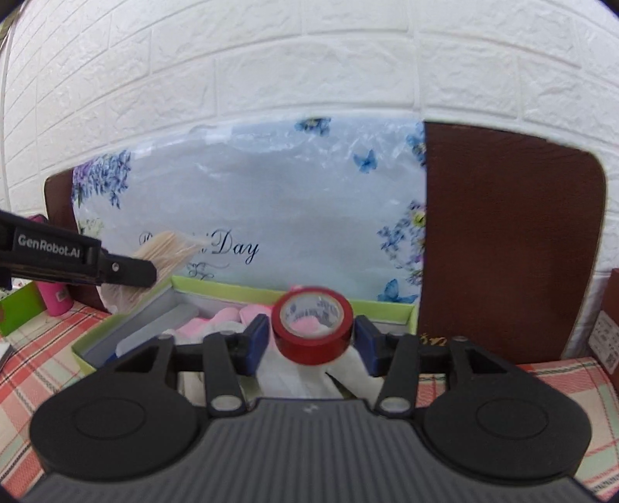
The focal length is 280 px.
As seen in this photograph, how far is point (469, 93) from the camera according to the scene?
20.0cm

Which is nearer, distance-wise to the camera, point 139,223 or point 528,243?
point 528,243

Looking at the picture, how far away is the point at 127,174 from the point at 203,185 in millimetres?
120

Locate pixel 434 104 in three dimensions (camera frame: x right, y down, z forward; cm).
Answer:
(11.0, -12.9, 21.4)

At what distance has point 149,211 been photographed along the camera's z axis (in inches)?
11.71

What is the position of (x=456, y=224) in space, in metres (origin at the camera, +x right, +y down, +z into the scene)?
(0.125, -0.023, 0.224)

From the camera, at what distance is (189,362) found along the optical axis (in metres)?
0.082

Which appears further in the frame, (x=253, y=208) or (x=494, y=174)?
(x=253, y=208)

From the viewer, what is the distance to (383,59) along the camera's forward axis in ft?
0.689

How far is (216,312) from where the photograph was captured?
0.308 meters

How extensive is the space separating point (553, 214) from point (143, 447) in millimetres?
308

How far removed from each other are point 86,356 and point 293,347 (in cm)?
21.9

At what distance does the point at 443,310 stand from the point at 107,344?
1.094ft

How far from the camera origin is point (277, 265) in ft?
0.913

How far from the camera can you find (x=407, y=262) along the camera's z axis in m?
0.246

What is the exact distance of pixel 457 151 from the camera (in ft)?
0.672

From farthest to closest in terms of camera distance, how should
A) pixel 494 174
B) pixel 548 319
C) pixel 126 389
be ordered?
pixel 548 319
pixel 494 174
pixel 126 389

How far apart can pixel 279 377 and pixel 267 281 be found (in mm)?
161

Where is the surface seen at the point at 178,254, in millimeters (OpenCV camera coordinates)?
(-93, 3, 189)

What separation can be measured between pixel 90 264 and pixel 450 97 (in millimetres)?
284

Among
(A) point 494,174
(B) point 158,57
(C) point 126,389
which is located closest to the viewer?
(C) point 126,389

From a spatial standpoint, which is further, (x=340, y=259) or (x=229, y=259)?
(x=229, y=259)

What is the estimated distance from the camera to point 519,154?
0.189 metres
